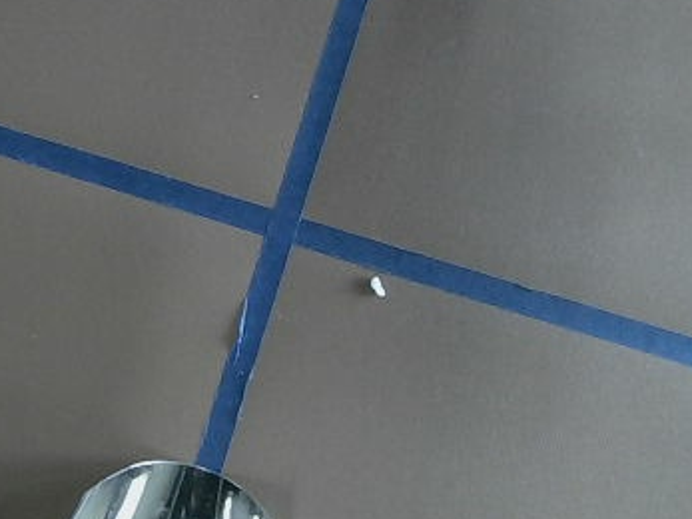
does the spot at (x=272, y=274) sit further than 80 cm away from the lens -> no
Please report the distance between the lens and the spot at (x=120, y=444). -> It's 31.3 cm away.
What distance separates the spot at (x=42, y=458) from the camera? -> That's 30.9 cm.
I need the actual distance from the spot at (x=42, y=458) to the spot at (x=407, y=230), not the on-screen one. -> roughly 15.1 cm
